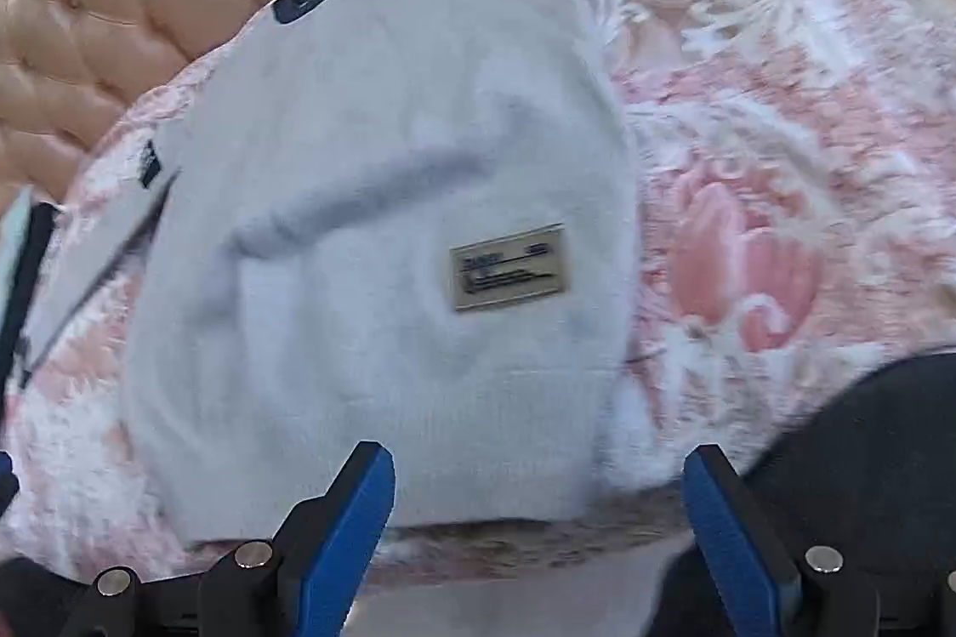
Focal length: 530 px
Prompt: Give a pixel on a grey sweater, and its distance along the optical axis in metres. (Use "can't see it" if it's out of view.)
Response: (374, 203), 0.212 metres

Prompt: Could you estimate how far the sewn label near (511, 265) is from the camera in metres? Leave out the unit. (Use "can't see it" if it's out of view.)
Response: 0.186

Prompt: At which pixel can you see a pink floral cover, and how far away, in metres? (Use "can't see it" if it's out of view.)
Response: (799, 134), 0.178 metres

